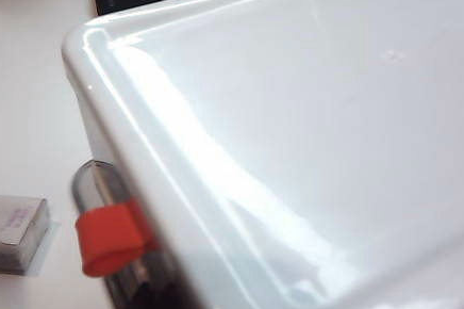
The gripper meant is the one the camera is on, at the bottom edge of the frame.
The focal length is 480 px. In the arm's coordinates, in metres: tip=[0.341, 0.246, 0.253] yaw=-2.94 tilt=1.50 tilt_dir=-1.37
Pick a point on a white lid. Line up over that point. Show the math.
White lid: at (336, 97)
Spot straight below the gripper: (158, 304)
Error right in the picture ≈ 0.041 m
Error up in the picture ≈ 0.046 m
Picture right, in the arm's axes = (cos(yaw), sin(yaw)) = (cos(-2.94), sin(-2.94)) = (-0.980, -0.200)
Picture up, in the arm's axes = (-sin(yaw), cos(yaw)) = (0.200, -0.980)
Move = error right × picture right + error up × picture up = 0.041 × (-0.980, -0.200) + 0.046 × (0.200, -0.980) = (-0.031, -0.053) m
Target = tip + move = (0.341, 0.246) + (-0.031, -0.053) = (0.310, 0.193) m
Distance to move = √((-0.031)² + (-0.053)²) = 0.061 m
Lined up before the move (within 0.02 m)? 0.061 ≥ 0.02, so no
